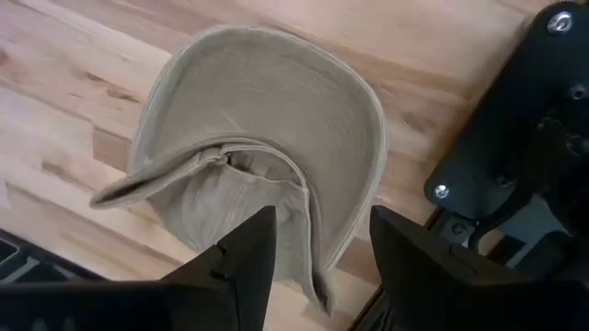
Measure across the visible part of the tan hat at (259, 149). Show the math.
Physical span: about 15.5 cm
Edge pixels: (148, 100), (371, 200)
Apparent span = sqrt((371 - 148)^2 + (200 - 100)^2) = 244 px
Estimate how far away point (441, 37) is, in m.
0.181
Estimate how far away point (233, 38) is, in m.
0.191
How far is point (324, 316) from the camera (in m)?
0.321
